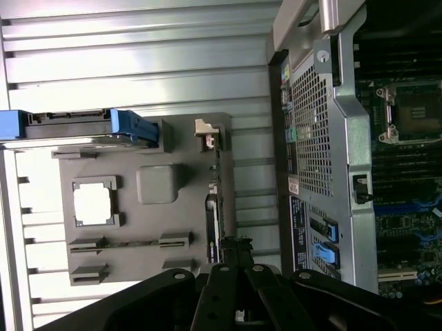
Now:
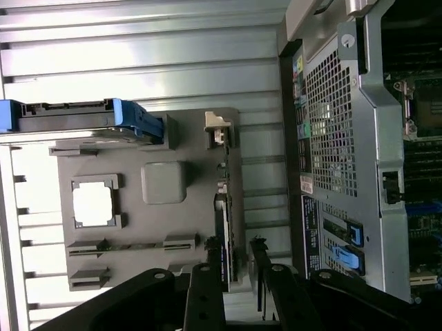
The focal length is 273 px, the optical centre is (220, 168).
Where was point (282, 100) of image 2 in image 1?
[271, 105]
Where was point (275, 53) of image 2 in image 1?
[265, 61]
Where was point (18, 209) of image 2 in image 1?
[22, 209]
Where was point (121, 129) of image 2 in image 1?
[118, 136]
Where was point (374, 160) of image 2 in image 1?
[345, 164]
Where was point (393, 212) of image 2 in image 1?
[362, 211]
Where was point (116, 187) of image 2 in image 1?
[114, 188]
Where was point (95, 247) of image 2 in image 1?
[95, 245]
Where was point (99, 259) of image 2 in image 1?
[98, 256]
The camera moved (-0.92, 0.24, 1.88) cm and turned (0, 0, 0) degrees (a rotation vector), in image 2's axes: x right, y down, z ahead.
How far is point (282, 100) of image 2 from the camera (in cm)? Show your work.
In image 1: (271, 105)
Lens distortion: small
Corrected for the turn = (271, 105) rotated by (0, 0, 0) degrees = (271, 105)
Parallax in x = 271 - 282 = -11 px
Pixels from centre = 271 - 220 = 51 px
Depth = (focal length * move right - pixels from centre * move ahead) / parallax = (273 * (-0.92) - 51 * 1.88) / (-11) = (-251.16 - 95.88) / (-11) = -347.04 / (-11) = 31.5 cm
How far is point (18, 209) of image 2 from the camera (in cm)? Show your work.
In image 1: (22, 209)
Lens distortion: small
Corrected for the turn = (22, 209) rotated by (0, 0, 0) degrees = (22, 209)
Parallax in x = 22 - 18 = 4 px, too small to triangulate
Estimated depth ≈ 33.5 cm
